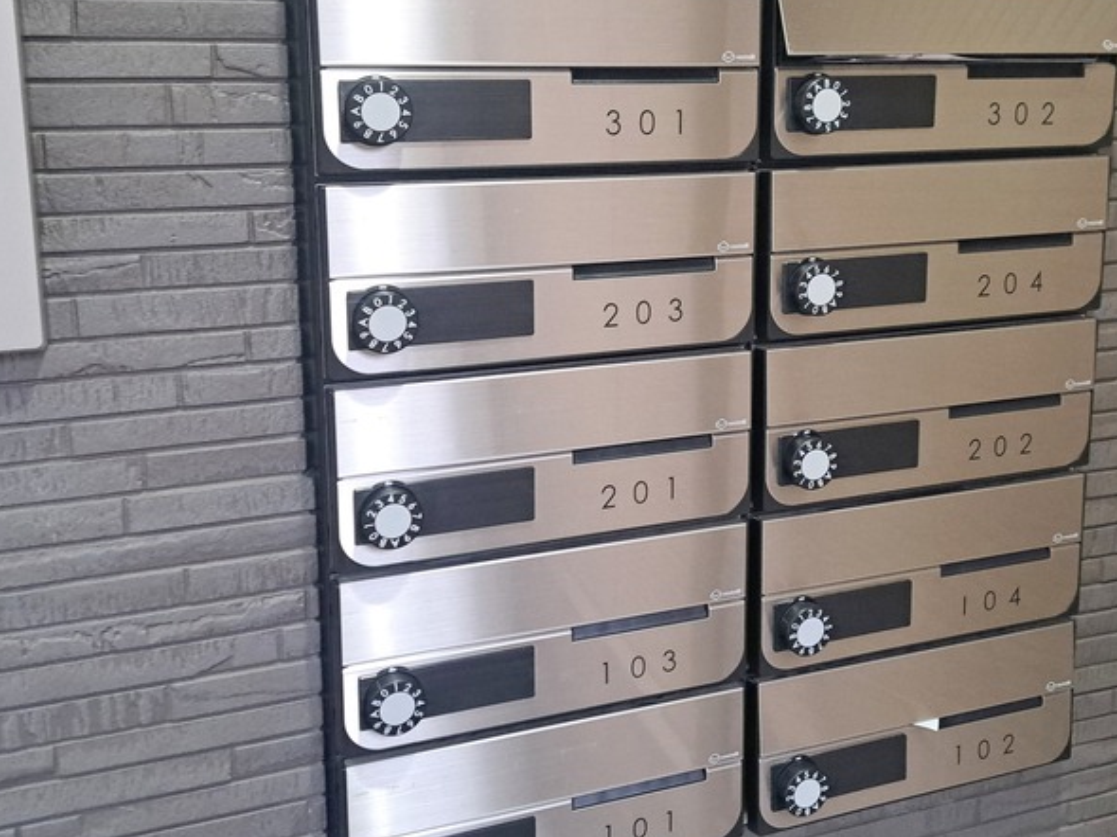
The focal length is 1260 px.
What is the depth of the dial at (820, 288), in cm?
82.5
